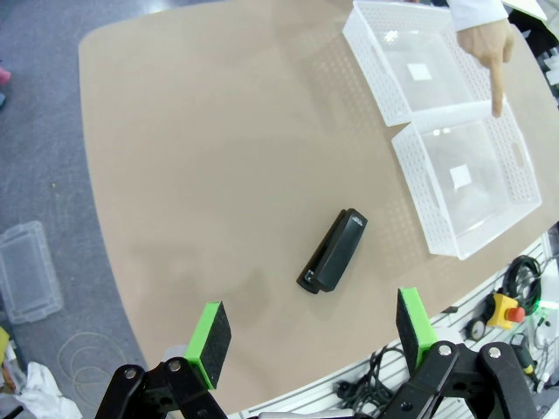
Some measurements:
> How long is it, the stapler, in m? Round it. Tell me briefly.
Maybe 0.12 meters.
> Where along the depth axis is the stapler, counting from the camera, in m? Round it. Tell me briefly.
Depth: 0.38 meters.
